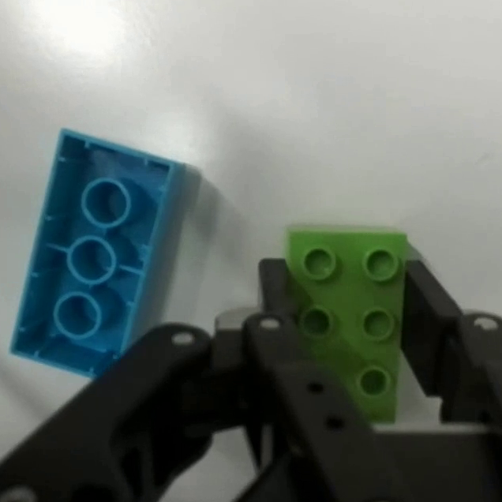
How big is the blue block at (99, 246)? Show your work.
Actual size ≈ 6.4 cm
Edges: (69, 370), (125, 147)
Apparent size = sqrt((125 - 69)^2 + (370 - 147)^2) = 230 px
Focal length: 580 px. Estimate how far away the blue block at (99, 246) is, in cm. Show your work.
Depth = focal length * actual size / apparent size = 580 * 6.4 / 230 = 16.1 cm
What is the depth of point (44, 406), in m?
0.190
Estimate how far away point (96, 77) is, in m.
0.172
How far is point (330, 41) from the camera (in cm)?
16.6
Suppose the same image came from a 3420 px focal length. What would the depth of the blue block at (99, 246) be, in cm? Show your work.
Depth = focal length * actual size / apparent size = 3420 * 6.4 / 230 = 95.2 cm
